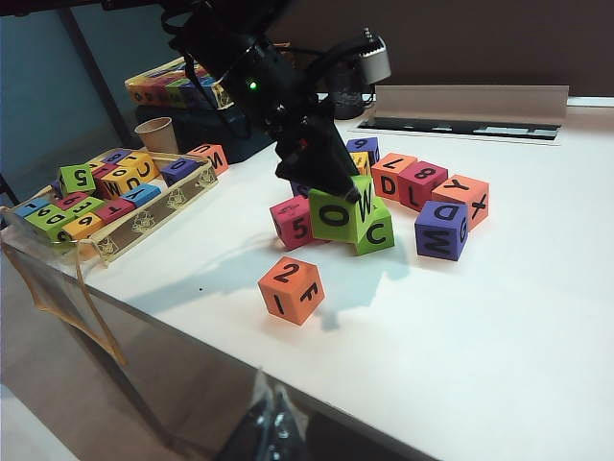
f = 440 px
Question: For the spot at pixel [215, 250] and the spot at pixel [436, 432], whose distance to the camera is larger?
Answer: The spot at pixel [215, 250]

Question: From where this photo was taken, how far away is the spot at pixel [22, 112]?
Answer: 268.1 centimeters

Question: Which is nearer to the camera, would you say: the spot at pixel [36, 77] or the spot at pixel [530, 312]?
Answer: The spot at pixel [530, 312]

